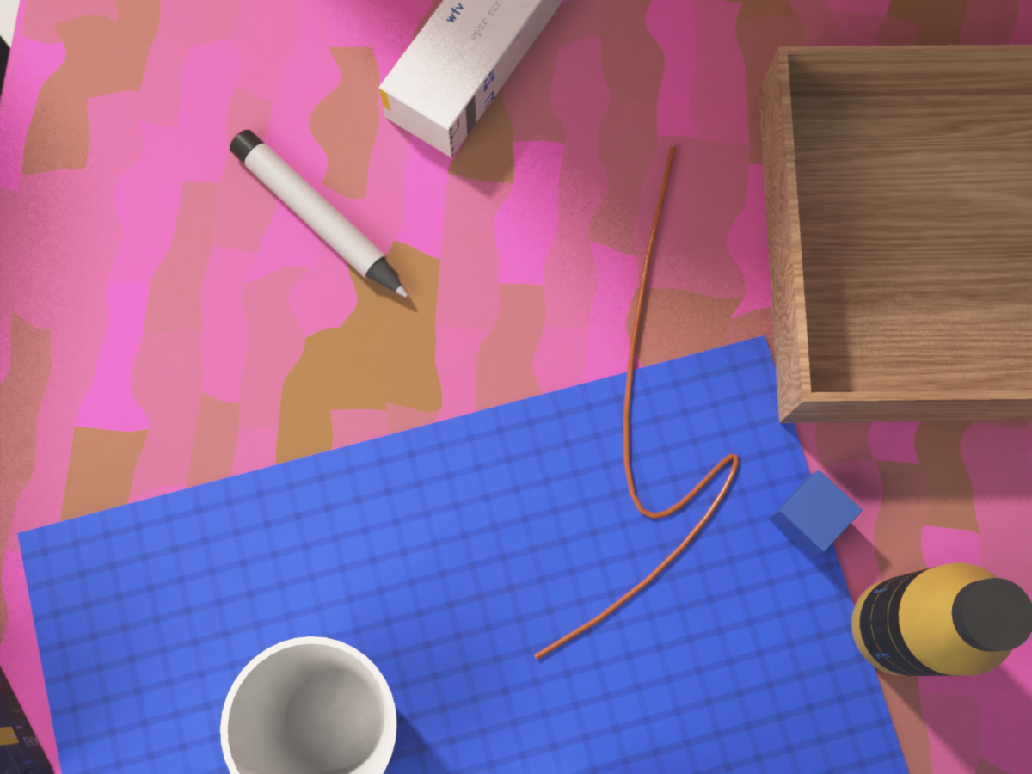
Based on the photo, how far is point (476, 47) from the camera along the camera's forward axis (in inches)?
26.73

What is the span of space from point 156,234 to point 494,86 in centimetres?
20.7

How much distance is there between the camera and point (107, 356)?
67.6cm

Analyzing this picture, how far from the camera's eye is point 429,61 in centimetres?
67.7

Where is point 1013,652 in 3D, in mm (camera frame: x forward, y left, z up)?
(645, -258, -138)

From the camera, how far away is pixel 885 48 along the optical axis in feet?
2.17

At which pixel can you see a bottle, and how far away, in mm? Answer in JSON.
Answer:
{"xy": [941, 622], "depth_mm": 537}

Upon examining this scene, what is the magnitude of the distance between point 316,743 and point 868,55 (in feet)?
1.51

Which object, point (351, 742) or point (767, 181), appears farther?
point (767, 181)

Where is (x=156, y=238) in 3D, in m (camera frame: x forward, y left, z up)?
(0.692, 0.200, 0.082)

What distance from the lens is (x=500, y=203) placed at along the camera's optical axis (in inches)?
27.51

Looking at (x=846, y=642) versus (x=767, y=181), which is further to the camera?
(x=767, y=181)

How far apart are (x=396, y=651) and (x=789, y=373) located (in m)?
0.25

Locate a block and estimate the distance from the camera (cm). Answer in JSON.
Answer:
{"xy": [815, 513], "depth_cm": 62.9}

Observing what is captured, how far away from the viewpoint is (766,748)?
63.1cm

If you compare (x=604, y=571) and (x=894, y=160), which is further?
(x=894, y=160)

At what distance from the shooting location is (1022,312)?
0.68 metres

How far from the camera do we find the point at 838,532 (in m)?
0.63

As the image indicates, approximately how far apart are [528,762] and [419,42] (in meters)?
0.39
